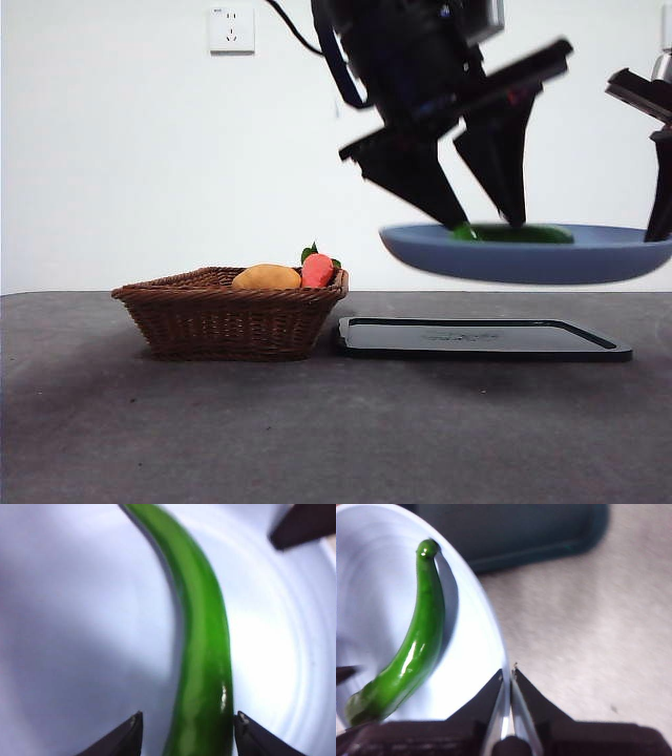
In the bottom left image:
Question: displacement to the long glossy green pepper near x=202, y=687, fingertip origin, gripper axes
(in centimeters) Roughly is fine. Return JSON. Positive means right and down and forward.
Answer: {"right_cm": 1, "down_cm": 0, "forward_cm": 3}

